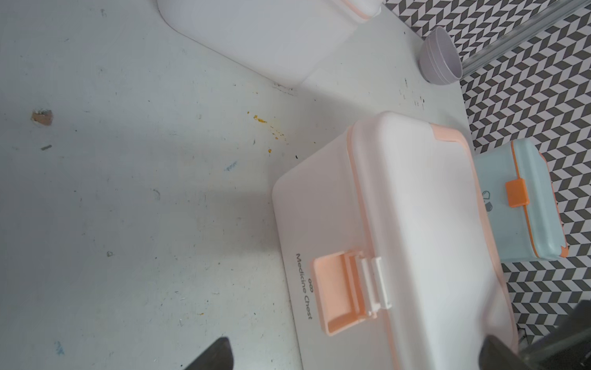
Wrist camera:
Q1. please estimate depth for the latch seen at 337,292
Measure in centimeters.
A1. 16.9

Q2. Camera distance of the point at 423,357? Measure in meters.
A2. 0.152

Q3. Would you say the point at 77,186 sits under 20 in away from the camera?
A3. yes

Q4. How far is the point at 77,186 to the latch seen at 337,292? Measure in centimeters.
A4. 19.4

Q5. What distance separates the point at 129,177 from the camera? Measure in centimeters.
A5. 23.0

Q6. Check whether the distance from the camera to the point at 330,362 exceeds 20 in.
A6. no

